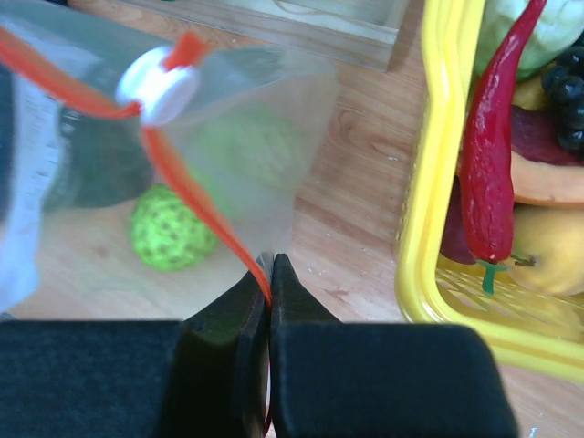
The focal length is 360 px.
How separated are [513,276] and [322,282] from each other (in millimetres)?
169

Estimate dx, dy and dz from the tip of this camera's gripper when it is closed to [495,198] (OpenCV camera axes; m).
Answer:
(0.137, -0.031, 0.074)

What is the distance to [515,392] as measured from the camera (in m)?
0.329

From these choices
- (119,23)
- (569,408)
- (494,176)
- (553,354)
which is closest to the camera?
(553,354)

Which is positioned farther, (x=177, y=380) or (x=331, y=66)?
(x=331, y=66)

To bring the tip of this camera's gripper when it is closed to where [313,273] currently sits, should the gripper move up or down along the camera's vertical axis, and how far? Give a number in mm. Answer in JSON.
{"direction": "down", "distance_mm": 38}

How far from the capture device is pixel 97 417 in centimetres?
2.8

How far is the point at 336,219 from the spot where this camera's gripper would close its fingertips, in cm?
22.5

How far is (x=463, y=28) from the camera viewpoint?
0.132 meters

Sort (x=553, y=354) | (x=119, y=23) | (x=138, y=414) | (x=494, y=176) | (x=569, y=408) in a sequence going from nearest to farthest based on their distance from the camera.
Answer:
1. (x=138, y=414)
2. (x=553, y=354)
3. (x=494, y=176)
4. (x=569, y=408)
5. (x=119, y=23)

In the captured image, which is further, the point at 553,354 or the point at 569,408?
the point at 569,408

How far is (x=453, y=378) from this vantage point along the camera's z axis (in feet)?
0.100

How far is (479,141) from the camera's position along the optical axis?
0.230 meters

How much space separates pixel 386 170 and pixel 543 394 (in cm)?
25.6

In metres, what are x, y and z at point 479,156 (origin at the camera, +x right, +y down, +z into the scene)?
(0.124, -0.039, 0.229)

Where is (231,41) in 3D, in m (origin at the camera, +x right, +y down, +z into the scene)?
(-0.066, -0.200, 0.402)

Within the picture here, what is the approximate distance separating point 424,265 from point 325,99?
291 millimetres

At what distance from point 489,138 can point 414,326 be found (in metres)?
0.235

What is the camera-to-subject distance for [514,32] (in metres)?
0.214

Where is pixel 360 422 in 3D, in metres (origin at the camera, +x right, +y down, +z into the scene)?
(0.006, 0.017, 0.028)

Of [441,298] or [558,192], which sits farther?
[558,192]

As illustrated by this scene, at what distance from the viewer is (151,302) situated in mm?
393

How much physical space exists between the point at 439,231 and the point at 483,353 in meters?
0.095

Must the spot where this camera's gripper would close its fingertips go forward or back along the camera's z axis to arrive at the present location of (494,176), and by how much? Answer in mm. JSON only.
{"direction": "forward", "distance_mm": 76}

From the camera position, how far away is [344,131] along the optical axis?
1.232ft

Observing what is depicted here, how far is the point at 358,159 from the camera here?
0.371 meters

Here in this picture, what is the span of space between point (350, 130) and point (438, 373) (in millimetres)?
364
